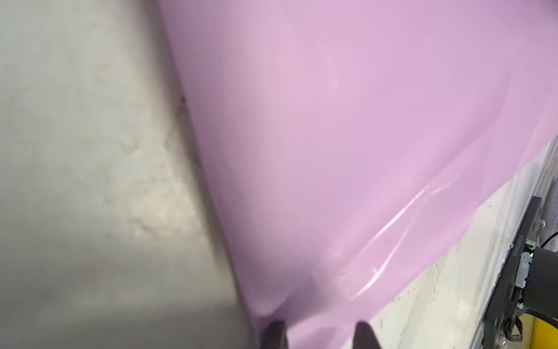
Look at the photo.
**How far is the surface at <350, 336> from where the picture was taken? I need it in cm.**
It's about 13.0 cm away.

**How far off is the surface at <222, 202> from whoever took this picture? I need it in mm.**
Its depth is about 80 mm.

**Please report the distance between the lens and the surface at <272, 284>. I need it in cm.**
Around 9.7 cm.

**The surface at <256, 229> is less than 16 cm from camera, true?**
Yes.

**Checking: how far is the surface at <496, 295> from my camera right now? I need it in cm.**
I'd say 35.3 cm.

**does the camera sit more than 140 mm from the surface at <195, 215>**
No.

